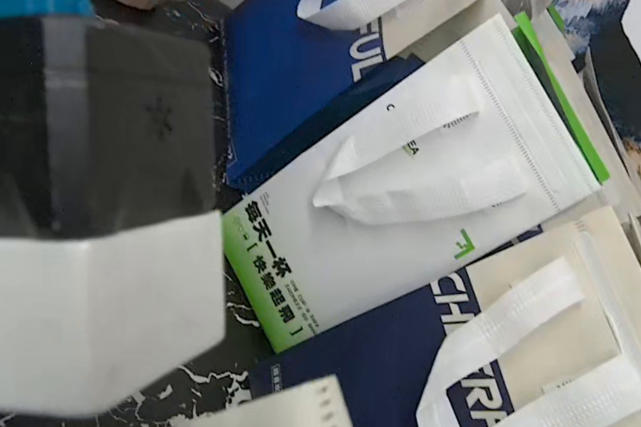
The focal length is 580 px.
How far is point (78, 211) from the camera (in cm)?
6.9
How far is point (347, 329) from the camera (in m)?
0.381
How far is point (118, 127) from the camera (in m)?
0.075
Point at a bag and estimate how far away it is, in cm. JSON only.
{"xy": [457, 161], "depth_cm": 37.2}
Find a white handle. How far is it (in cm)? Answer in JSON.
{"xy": [606, 395], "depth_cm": 29.2}
